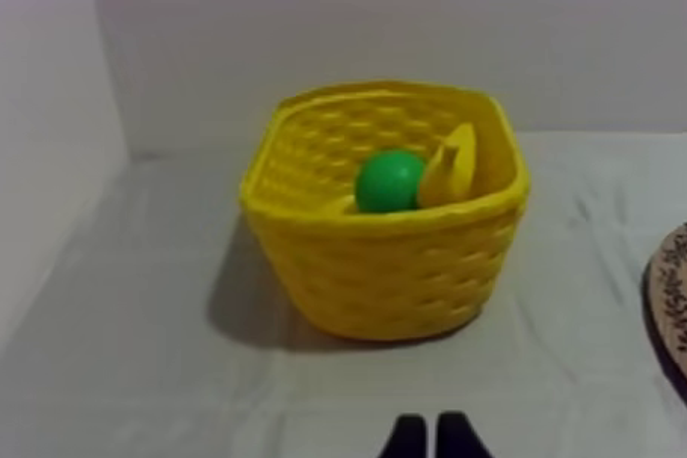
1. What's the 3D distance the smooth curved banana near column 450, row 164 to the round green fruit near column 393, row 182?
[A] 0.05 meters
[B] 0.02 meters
A
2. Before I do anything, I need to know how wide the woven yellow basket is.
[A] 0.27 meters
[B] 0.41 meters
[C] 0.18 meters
C
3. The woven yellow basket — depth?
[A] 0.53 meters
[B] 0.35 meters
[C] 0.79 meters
B
